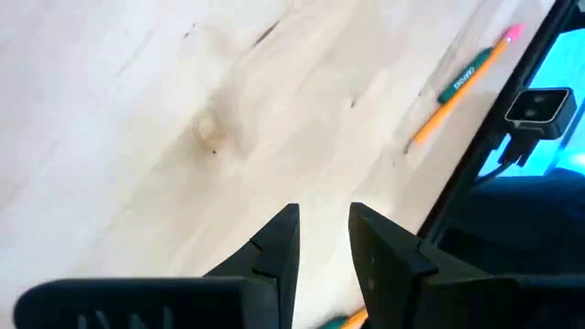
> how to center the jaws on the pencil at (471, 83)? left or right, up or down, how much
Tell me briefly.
172 millimetres right and 33 millimetres up should do it.
